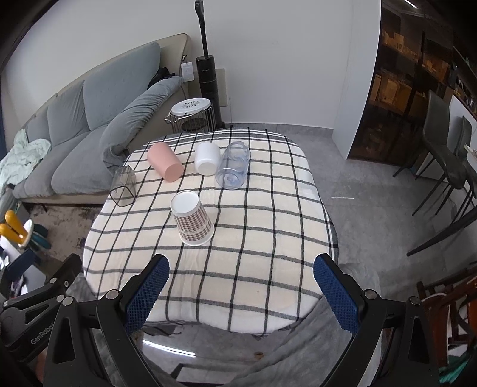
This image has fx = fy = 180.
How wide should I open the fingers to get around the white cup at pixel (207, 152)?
I'd say 6.2 cm.

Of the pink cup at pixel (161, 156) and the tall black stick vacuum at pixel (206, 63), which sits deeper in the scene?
The tall black stick vacuum is more distant.

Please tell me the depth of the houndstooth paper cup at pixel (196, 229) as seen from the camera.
Maybe 31.4 cm.

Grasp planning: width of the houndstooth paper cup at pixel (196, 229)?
It's about 5.7 cm across.

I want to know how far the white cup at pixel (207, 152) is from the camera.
The white cup at pixel (207, 152) sits about 43.1 cm away.

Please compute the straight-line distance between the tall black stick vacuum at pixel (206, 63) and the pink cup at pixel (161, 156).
My estimate is 81.4 cm.

